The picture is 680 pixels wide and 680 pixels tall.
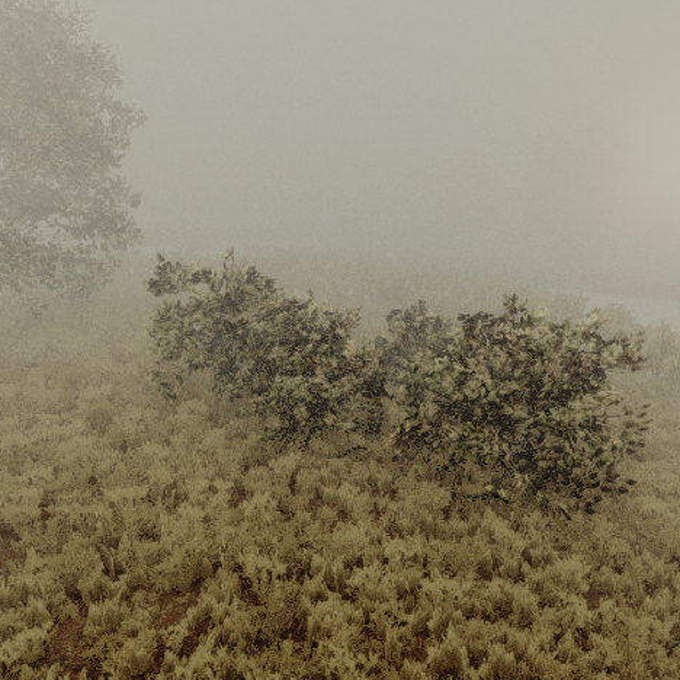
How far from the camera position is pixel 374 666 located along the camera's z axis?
15.6 feet

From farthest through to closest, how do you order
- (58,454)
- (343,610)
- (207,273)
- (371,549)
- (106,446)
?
(207,273)
(106,446)
(58,454)
(371,549)
(343,610)

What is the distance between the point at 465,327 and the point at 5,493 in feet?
26.2

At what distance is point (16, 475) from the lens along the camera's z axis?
7998mm

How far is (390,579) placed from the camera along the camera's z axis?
20.4 feet

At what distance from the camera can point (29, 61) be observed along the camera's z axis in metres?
15.4

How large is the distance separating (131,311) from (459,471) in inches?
586

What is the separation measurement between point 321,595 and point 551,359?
15.5ft

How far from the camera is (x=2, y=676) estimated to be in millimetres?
4931

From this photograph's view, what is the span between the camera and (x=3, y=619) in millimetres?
5380

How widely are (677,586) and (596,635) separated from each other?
6.50ft

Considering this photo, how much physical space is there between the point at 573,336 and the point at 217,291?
6840mm

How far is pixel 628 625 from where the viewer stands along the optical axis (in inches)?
203

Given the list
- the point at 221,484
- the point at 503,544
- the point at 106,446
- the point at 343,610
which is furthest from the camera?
the point at 106,446

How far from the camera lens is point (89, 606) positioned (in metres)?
5.92

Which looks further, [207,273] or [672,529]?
[207,273]

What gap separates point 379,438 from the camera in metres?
10.7

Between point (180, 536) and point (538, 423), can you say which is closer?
point (180, 536)

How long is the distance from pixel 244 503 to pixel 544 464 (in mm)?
4945

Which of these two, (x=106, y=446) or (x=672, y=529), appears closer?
(x=672, y=529)

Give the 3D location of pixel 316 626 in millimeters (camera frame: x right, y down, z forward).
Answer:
(-251, 3350, 5476)

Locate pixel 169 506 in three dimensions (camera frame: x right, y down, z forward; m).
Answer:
(-2.65, 2.64, 7.70)

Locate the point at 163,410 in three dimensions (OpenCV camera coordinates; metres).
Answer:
(-4.02, 1.64, 11.30)
